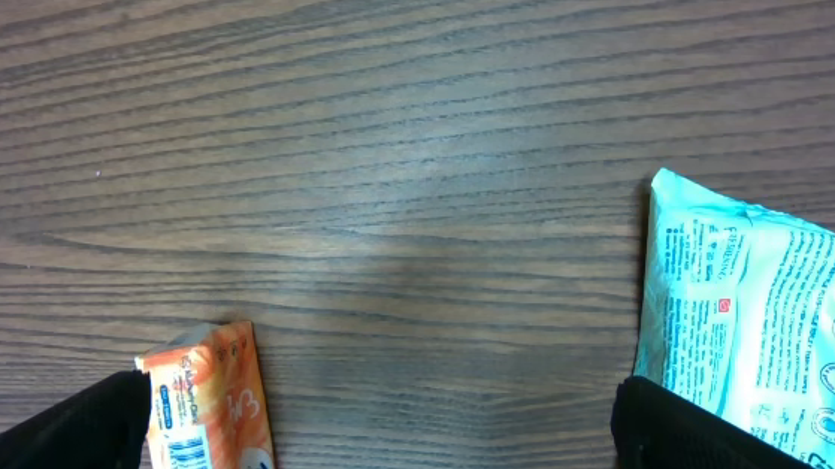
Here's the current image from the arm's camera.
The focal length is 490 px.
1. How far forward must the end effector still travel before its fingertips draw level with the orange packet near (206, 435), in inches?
1.8
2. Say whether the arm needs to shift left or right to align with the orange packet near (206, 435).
left
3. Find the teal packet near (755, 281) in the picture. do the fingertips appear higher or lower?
lower
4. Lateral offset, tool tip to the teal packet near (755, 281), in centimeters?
13.4 to the right
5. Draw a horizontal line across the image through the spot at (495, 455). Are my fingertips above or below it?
above
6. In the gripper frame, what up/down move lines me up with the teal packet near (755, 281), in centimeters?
2.1 down
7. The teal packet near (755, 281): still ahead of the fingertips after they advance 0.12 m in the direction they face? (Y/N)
N
